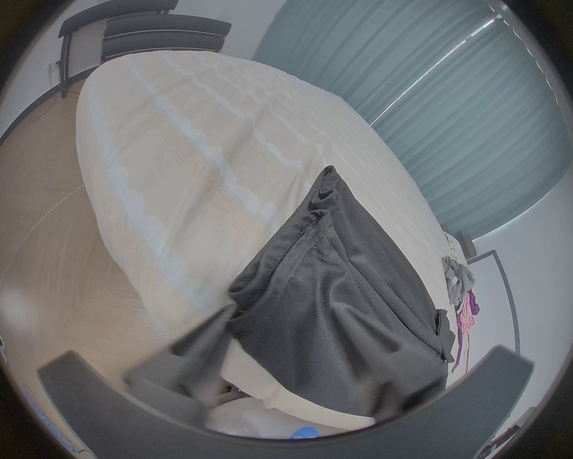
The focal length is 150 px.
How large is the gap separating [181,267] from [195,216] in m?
0.04

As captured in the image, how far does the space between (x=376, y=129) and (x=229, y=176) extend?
1.64 metres

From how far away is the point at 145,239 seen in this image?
0.250 feet

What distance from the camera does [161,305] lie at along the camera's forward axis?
2.90 inches

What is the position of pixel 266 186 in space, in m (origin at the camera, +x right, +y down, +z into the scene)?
(-0.018, -0.040, 0.141)

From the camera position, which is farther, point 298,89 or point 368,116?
point 368,116

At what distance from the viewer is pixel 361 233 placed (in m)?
0.19

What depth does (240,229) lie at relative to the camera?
0.365ft

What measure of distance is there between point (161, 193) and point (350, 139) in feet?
1.50

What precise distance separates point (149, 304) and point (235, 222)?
0.262ft

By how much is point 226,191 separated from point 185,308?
0.289 ft

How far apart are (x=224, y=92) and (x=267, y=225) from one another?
0.747ft

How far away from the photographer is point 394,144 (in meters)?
1.15

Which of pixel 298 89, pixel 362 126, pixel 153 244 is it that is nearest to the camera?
pixel 153 244

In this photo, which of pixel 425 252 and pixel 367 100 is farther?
pixel 367 100

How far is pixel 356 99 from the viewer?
109.8cm

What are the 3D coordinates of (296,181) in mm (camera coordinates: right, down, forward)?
(12, -53, 167)

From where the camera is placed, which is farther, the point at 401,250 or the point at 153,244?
the point at 401,250

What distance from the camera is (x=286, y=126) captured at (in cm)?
21.6

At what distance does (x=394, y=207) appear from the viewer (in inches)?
12.82

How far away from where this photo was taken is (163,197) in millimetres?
89

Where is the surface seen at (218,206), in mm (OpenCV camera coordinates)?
(-50, -17, 109)

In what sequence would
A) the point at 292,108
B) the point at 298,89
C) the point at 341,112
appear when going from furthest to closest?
the point at 341,112 > the point at 298,89 > the point at 292,108
